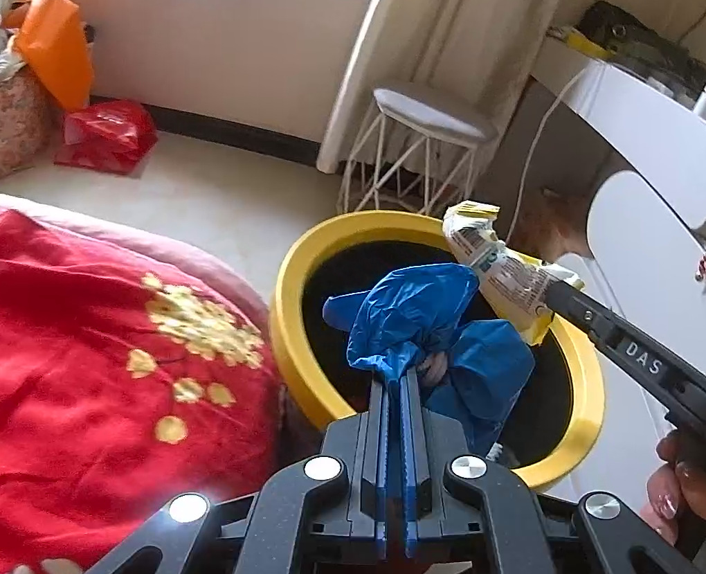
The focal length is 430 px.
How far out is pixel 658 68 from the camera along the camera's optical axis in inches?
32.85

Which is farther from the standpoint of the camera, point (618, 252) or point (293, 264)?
point (618, 252)

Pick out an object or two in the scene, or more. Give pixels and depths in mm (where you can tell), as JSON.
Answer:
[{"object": "white wire-legged stool", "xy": [429, 117]}, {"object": "bunched blue plastic bag", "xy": [422, 321], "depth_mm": 126}, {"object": "white desk", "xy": [657, 141], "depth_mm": 529}, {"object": "red flowered bed cover", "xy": [41, 328], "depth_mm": 221}]

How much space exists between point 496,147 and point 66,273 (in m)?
1.306

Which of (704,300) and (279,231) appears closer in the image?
(704,300)

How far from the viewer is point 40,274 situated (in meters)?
0.229

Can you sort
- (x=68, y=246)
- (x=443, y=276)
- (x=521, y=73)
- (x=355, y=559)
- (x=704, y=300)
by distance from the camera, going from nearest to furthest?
(x=355, y=559)
(x=443, y=276)
(x=68, y=246)
(x=704, y=300)
(x=521, y=73)

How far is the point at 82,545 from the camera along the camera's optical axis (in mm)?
139

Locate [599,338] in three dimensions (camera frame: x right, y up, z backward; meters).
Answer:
(0.115, -0.025, -0.175)

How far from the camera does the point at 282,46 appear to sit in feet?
3.963

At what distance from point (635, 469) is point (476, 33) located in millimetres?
1161

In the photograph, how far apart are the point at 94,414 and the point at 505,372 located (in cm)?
20.5

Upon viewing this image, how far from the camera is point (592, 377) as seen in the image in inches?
11.92

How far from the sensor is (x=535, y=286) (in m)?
0.244

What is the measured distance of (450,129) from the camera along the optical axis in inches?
36.77

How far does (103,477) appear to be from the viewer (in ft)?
0.555

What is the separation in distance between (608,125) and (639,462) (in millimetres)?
619

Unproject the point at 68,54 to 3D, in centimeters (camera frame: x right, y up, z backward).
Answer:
(-93.2, 73.2, -98.6)
